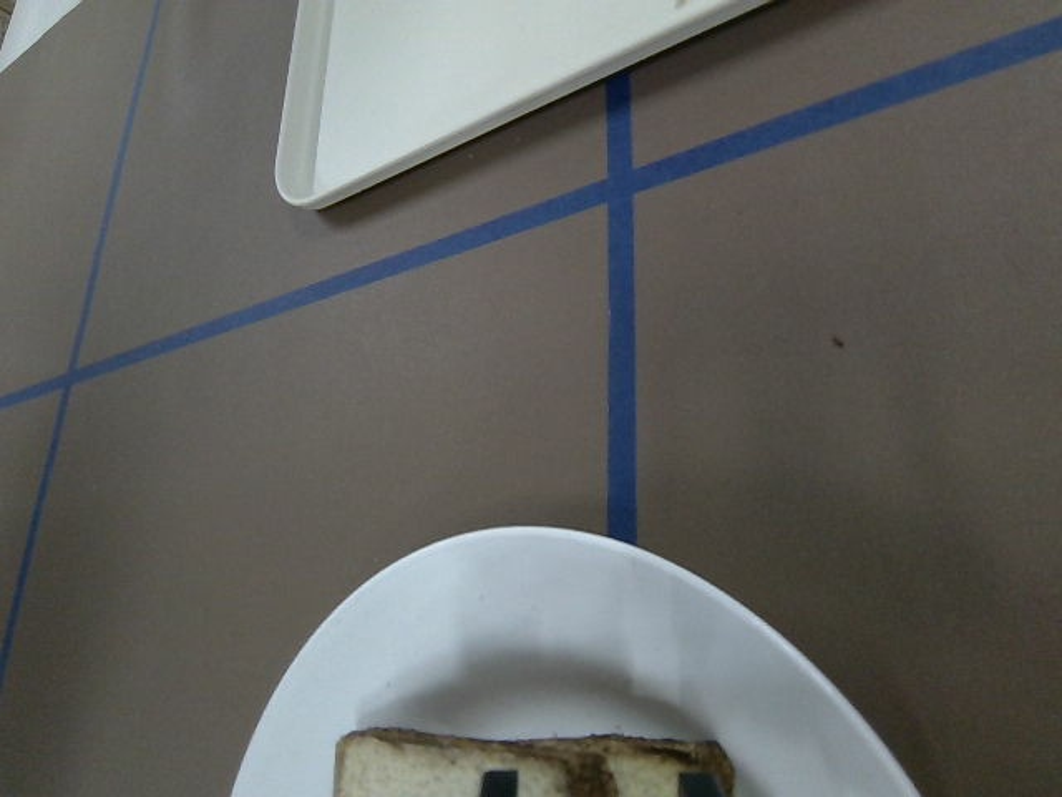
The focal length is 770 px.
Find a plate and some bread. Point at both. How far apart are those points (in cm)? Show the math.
Plate: pixel (500, 631), depth ≈ 22.0 cm
Bread: pixel (382, 762), depth ≈ 20.1 cm
Gap in the image plane ≈ 4.2 cm
Depth gap = 22.0 − 20.1 = 1.9 cm
Total distance = √(gap in the image plane² + depth gap²) = √(4.2² + 1.9²) = 4.6 cm
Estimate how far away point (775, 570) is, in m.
0.205
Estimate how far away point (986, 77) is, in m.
0.210
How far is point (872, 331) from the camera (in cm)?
20.9
